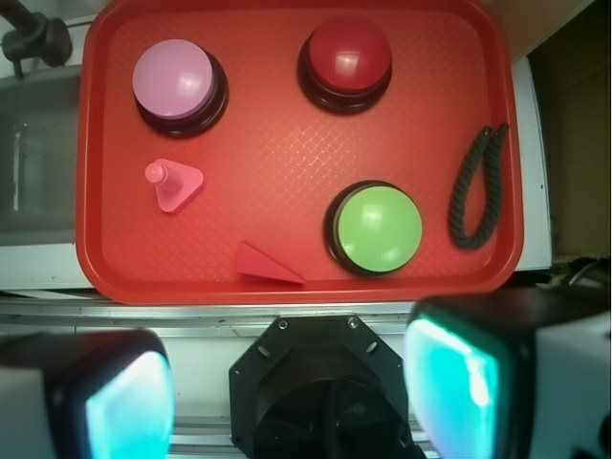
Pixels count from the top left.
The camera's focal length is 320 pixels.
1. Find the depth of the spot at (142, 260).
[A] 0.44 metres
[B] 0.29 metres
[B] 0.29 metres
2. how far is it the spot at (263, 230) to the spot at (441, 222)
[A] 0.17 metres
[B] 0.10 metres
[A] 0.17 metres
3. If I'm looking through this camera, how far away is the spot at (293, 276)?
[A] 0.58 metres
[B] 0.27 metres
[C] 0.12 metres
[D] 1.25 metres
[B] 0.27 metres
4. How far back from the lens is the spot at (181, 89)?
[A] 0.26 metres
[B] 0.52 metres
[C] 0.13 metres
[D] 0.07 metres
[A] 0.26 metres
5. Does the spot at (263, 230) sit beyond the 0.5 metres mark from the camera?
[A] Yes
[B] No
[B] No
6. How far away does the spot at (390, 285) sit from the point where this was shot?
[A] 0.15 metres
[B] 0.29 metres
[B] 0.29 metres
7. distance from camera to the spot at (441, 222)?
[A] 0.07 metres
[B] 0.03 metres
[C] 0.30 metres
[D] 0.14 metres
[C] 0.30 metres
